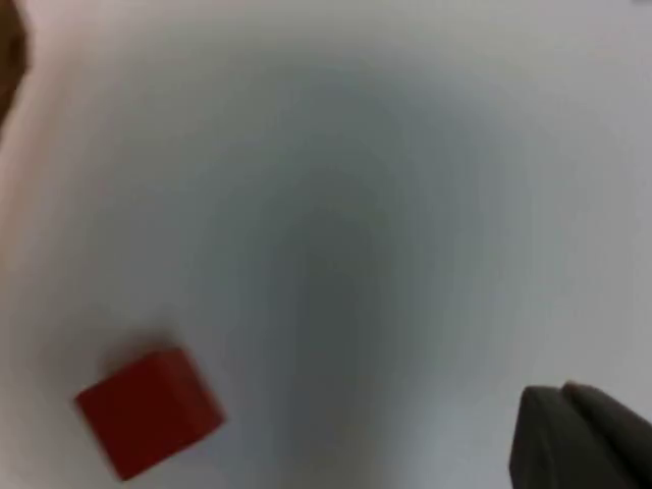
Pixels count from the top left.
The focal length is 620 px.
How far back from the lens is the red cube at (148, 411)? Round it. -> The camera is 31cm from the red cube at (148, 411).
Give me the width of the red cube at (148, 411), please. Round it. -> Somewhere near 6cm.
